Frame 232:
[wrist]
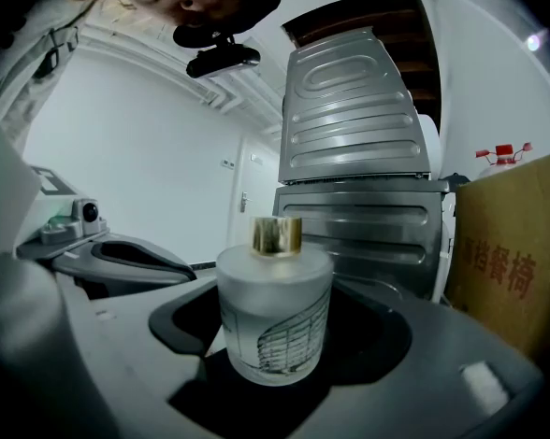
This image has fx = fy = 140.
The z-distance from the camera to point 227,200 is 1.9 meters.
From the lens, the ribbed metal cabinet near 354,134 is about 0.3 meters away.
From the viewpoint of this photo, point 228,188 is 1.9 meters away.
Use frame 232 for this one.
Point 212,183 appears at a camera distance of 1.7 meters.
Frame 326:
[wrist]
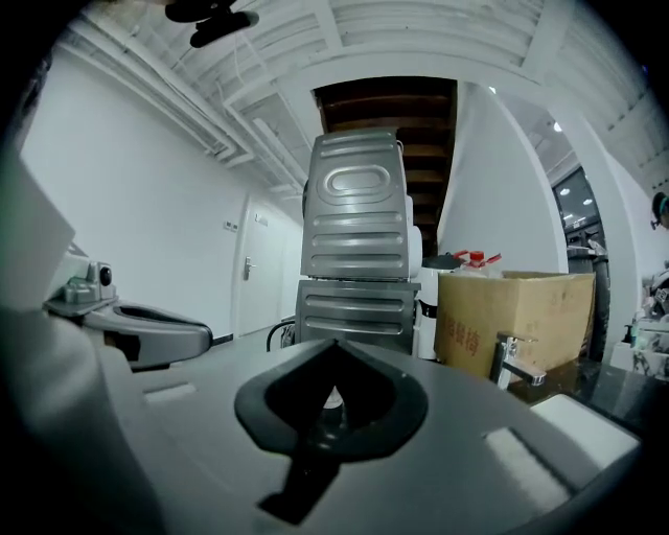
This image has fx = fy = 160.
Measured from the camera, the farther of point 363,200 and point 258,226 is point 258,226.
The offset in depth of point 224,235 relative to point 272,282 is -0.9 meters.
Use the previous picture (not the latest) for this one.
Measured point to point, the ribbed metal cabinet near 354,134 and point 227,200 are 1.8 meters apart.
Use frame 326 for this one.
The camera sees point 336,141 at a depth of 0.7 meters.
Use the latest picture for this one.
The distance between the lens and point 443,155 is 1.2 meters.
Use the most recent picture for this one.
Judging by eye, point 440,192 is 1.5 meters from the camera.
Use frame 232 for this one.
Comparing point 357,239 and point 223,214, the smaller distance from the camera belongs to point 357,239.
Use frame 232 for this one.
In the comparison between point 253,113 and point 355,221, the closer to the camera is point 355,221.
